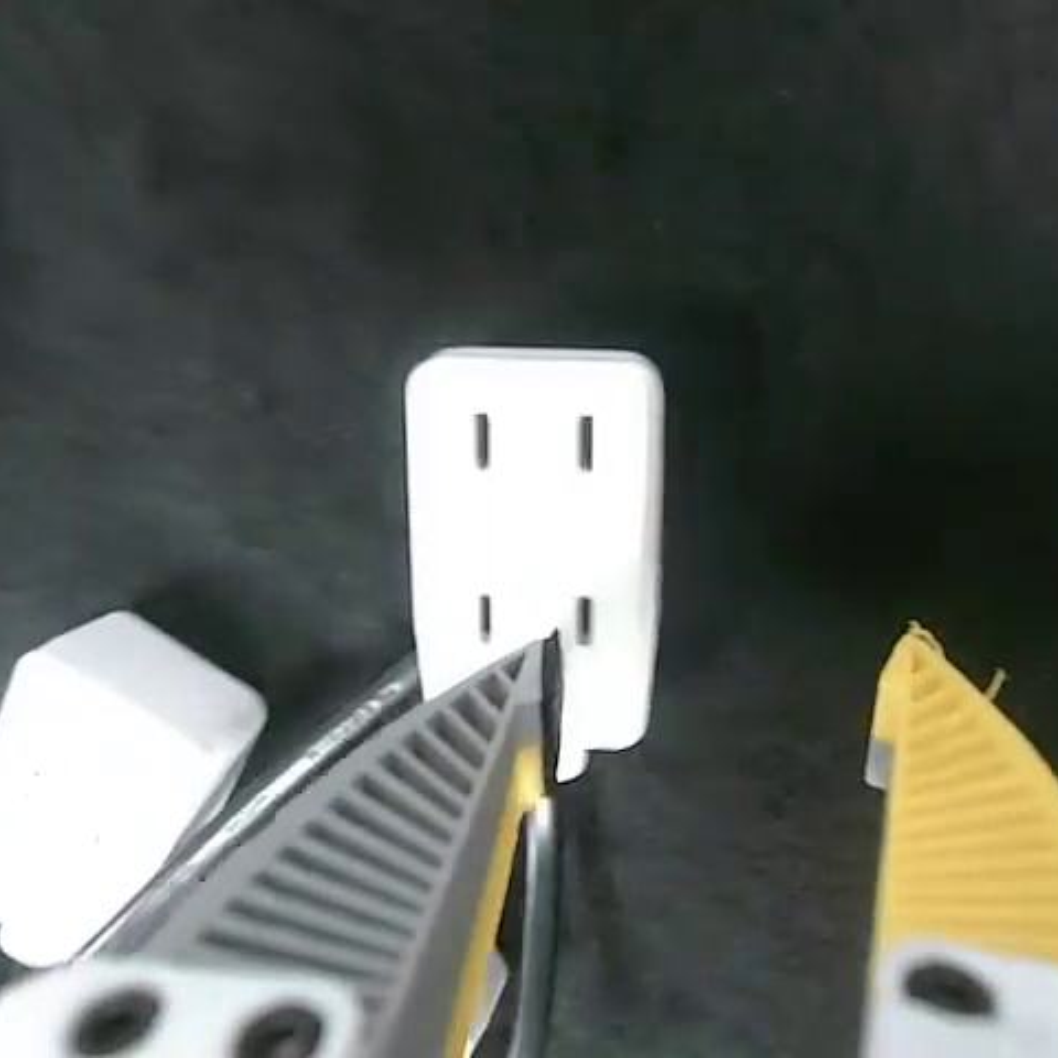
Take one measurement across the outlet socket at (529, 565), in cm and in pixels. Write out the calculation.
True size ≈ 3.3 cm
Endpoints: (411, 565), (660, 565)
Size in the image = 660 - 411 = 249 px
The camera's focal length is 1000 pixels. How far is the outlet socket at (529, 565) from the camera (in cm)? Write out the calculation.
Distance = focal length × true size / size in the image = 1000 × 3.3 / 249 = 13.3 cm
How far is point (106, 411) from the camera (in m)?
0.154
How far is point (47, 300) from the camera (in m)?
0.152
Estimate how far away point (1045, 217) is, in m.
0.124
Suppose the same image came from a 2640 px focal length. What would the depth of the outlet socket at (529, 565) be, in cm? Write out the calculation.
Distance = focal length × true size / size in the image = 2640 × 3.3 / 249 = 35.0 cm
